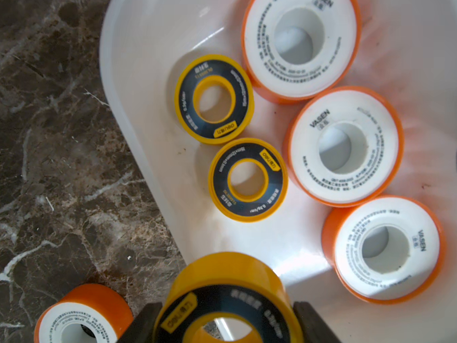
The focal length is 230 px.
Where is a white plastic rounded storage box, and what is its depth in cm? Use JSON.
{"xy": [423, 341], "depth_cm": 13.2}
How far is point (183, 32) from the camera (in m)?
0.154
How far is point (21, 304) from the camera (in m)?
0.209
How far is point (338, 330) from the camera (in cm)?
16.4
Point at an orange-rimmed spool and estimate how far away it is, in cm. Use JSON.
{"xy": [81, 325], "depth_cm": 19.0}
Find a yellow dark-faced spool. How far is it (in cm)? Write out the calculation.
Pixel: (227, 285)
Opposite edges: (157, 319), (297, 319)
Size in the image = 297 - 157 = 140 px
Physical size ~ 4.8 cm
Distance from the camera = focal length * physical size / size in the image = 230 * 4.8 / 140 = 7.9 cm
